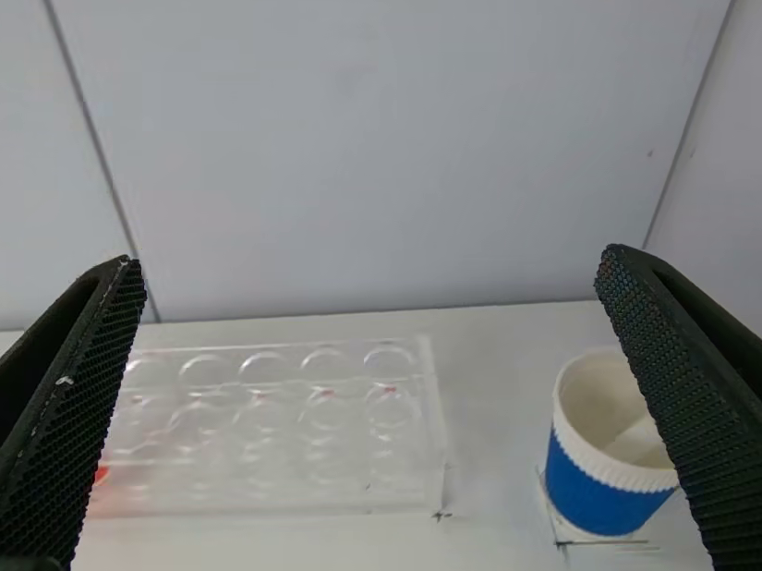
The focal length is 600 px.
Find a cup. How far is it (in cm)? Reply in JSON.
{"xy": [609, 465], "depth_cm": 28.2}
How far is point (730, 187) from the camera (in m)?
0.371
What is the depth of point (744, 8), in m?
0.345
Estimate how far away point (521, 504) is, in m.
0.359
